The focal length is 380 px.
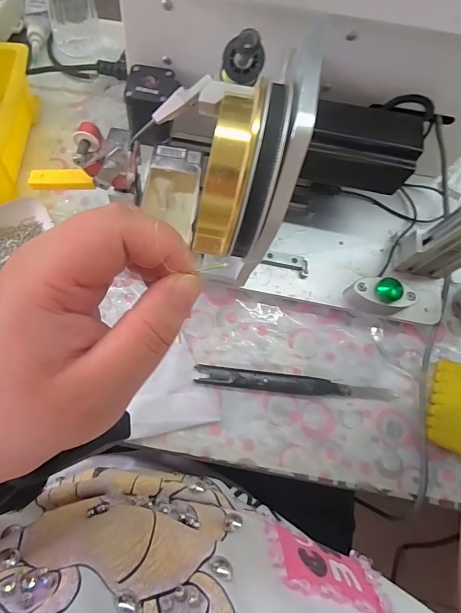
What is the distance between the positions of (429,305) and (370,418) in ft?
0.418

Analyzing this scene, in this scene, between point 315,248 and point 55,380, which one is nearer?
point 55,380

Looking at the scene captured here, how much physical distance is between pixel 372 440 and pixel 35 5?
65.1cm

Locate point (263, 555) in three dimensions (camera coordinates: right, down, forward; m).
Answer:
(0.017, 0.144, 0.231)

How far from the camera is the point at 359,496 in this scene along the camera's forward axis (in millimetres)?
495

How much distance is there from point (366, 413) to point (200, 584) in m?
0.232

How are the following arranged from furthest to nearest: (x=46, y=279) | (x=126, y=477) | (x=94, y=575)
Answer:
(x=126, y=477) > (x=94, y=575) > (x=46, y=279)

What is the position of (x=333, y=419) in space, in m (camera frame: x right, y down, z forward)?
(0.093, 0.105, 0.378)

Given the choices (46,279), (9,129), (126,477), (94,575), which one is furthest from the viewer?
(9,129)

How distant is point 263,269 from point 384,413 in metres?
0.174

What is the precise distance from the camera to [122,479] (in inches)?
12.06

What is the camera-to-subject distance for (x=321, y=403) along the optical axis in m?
0.383

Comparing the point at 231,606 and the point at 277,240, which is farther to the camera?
the point at 277,240

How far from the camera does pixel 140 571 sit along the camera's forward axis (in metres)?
0.210

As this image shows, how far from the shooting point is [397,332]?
414 mm

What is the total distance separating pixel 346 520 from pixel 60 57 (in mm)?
683

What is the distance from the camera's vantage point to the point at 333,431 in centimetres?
37.5

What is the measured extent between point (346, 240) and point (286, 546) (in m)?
0.290

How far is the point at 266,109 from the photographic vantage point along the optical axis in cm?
21.4

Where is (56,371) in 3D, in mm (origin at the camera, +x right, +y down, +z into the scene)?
(-56, 21, 116)

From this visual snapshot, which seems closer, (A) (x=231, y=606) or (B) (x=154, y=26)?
(A) (x=231, y=606)

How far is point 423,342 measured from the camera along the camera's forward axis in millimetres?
407

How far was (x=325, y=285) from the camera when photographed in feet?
1.306
